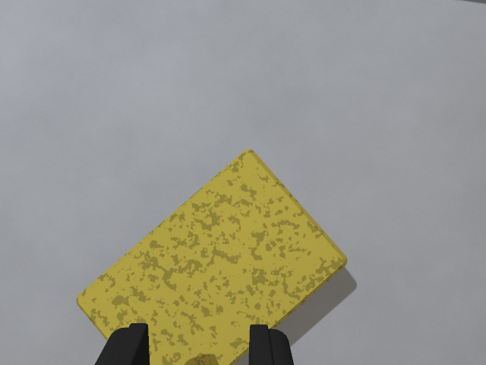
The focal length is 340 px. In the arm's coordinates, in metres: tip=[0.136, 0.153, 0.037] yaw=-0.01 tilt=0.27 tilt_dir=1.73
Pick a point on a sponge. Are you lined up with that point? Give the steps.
Sponge: at (216, 269)
Where the gripper would land: (213, 310)
Error right in the picture ≈ 0.001 m
Error up in the picture ≈ 0.018 m
Picture right, in the arm's axes = (cos(yaw), sin(yaw)) = (cos(-0.01), sin(-0.01)) = (1.000, -0.010)
Picture up, in the arm's axes = (-sin(yaw), cos(yaw)) = (0.010, 1.000)
Move = error right × picture right + error up × picture up = 0.001 × (1.000, -0.010) + 0.018 × (0.010, 1.000) = (0.001, 0.018) m
Target = tip + move = (0.136, 0.153) + (0.001, 0.018) = (0.137, 0.171) m
Length of the move = √(0.001² + 0.018²) = 0.018 m
Lined up (within 0.02 m)? 0.018 < 0.02, so yes
